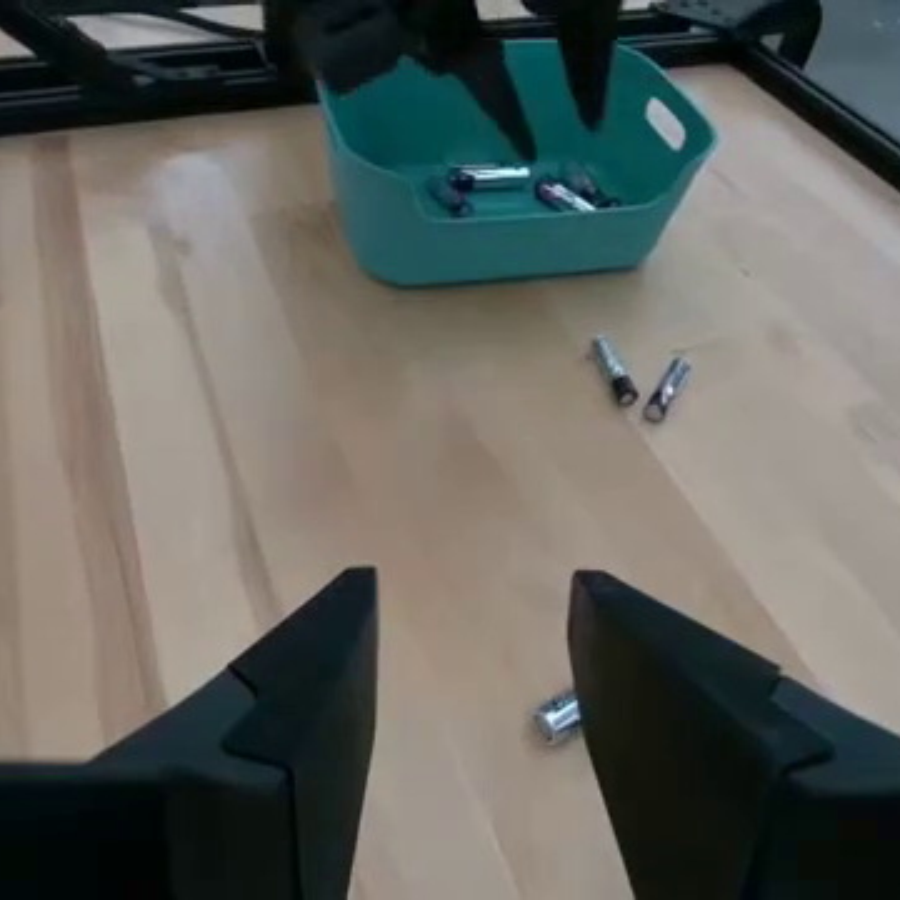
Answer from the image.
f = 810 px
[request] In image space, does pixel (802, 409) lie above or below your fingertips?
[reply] above
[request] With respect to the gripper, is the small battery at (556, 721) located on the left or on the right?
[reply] right
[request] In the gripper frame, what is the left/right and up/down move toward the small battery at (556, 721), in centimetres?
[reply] 4.2 to the right and 13.1 down
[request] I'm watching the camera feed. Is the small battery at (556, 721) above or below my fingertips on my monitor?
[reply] below
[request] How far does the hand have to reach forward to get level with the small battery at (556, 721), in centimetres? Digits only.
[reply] 13.6
